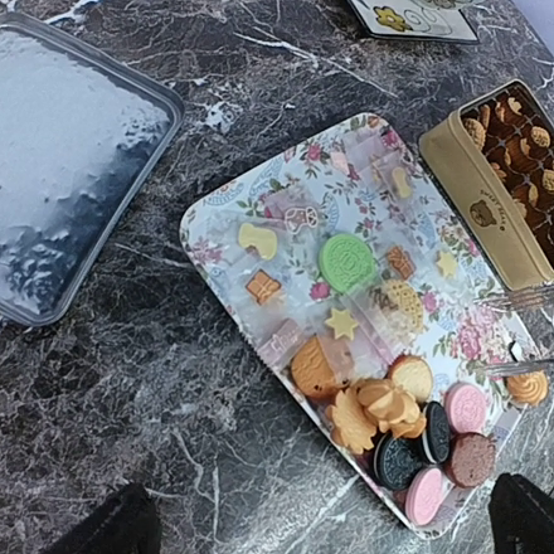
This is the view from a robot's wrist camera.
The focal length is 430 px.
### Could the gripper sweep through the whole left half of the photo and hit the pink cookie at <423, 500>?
no

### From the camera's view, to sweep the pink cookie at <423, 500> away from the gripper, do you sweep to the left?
no

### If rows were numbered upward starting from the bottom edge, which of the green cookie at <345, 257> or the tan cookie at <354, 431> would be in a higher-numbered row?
the green cookie

